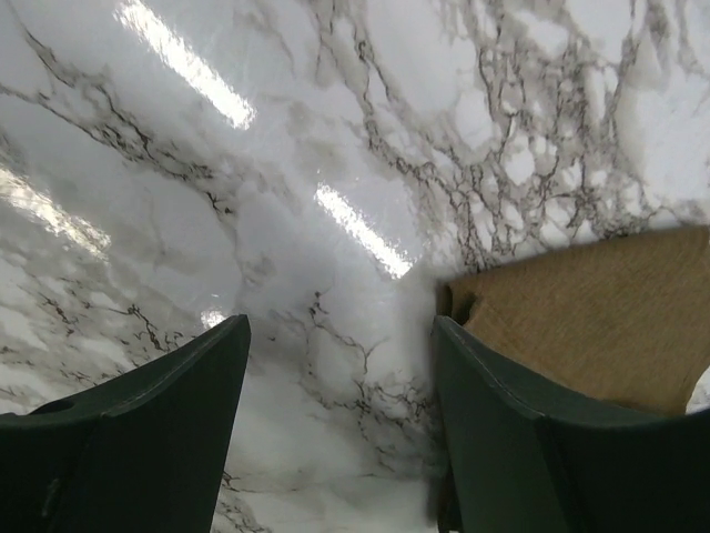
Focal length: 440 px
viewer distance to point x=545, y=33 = 24.3cm
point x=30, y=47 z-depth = 16.4cm
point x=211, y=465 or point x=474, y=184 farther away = point x=474, y=184
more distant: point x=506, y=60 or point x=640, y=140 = point x=640, y=140
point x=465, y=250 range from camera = 26.9cm
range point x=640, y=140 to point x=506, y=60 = 12.8cm
